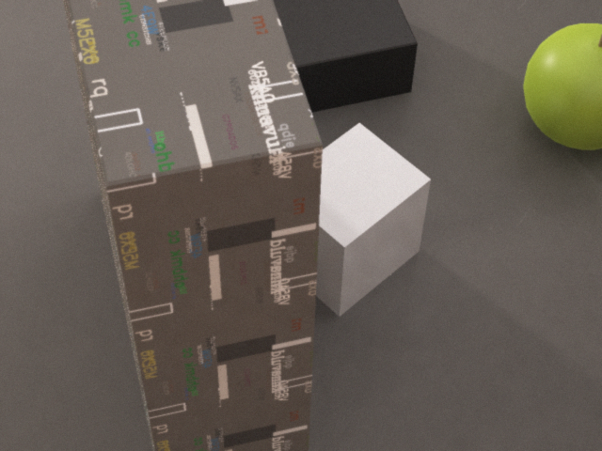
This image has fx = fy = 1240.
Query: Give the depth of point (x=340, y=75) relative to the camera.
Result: about 0.678 m
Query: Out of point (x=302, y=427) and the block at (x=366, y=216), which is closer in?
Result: point (x=302, y=427)
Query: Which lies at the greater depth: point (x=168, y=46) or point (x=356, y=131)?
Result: point (x=356, y=131)
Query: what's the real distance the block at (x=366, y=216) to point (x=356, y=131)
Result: about 0.052 m
